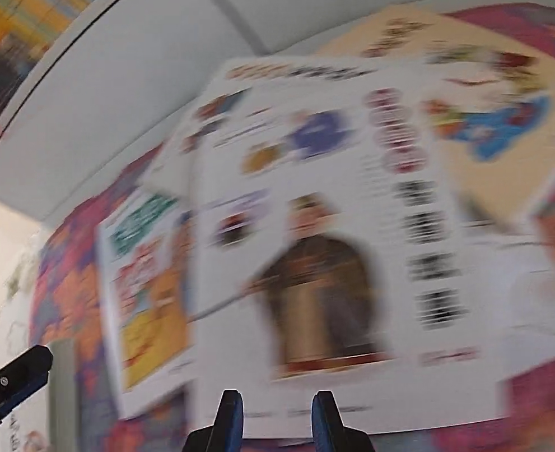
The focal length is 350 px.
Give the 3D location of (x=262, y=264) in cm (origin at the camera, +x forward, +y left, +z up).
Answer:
(20.0, 0.8, -2.3)

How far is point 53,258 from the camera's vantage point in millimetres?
425

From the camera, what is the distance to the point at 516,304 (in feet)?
0.449

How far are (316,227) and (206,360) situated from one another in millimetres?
101

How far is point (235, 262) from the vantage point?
210mm

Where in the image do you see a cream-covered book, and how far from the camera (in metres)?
(511,102), 0.183 metres

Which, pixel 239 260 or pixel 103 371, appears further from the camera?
pixel 103 371

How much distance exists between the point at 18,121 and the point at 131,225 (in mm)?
286

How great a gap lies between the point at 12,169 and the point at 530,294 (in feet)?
2.125

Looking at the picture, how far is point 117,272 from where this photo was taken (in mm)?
298

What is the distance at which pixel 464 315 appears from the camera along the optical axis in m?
0.138

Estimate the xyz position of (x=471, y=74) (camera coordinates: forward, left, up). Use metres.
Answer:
(0.209, -0.138, 0.121)

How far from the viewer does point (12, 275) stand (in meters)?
0.584

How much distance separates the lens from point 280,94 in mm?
277

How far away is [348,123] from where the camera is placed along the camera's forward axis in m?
0.219

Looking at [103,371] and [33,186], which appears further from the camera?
[33,186]

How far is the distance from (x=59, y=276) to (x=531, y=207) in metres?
0.478

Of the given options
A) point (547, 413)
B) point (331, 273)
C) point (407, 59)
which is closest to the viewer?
point (547, 413)
